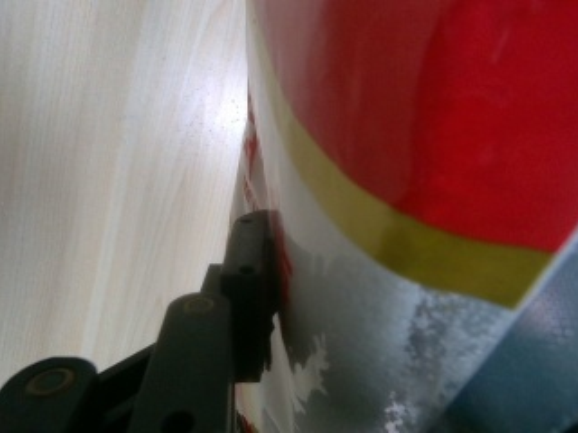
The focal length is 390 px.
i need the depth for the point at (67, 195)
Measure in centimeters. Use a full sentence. Looking through the camera, the point at (67, 195) is about 20.1 cm away.
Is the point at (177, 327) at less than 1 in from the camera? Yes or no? no
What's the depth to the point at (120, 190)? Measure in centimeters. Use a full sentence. The distance between the lens and the point at (120, 190) is 23.2 cm.
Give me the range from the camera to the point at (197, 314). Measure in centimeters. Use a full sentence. Measured from the camera, the point at (197, 314) is 6.9 cm away.
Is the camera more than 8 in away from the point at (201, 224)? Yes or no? yes
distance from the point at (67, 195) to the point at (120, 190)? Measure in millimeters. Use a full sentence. The estimated distance from the point at (120, 190) to the point at (67, 195) is 35 mm.
